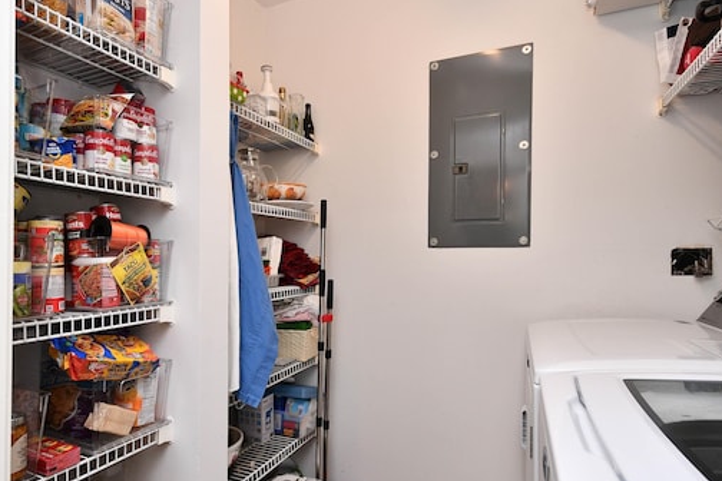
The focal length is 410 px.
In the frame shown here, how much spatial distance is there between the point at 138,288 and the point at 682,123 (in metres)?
1.96

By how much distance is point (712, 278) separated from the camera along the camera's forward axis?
1535 mm

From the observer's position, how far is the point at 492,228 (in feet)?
6.03

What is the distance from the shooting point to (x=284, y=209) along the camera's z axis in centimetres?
184

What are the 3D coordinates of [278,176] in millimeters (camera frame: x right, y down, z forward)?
(-454, -347, 2253)

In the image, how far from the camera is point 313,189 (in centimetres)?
218

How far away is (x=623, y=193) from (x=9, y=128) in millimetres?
1868

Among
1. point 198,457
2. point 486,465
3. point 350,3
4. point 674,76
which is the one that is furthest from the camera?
point 350,3

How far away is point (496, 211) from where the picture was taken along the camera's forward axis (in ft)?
6.02

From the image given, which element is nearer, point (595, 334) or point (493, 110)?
point (595, 334)

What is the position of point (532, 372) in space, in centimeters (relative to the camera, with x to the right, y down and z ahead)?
(43, 33, 103)

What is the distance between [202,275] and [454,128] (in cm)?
131

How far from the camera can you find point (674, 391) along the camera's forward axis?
2.65ft

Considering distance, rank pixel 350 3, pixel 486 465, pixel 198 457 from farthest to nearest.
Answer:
pixel 350 3, pixel 486 465, pixel 198 457

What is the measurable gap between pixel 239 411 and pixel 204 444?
2.32 ft

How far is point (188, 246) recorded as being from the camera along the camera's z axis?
3.90ft

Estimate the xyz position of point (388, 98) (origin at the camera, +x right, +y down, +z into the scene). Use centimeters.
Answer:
(13, -70, 204)

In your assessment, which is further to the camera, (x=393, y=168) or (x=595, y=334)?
(x=393, y=168)

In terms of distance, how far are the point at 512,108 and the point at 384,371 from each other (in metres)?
1.35

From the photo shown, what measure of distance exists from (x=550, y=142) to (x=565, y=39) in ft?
1.40

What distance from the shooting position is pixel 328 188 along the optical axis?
215cm

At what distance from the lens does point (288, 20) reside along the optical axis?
2.26 metres

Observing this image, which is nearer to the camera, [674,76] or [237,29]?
[674,76]
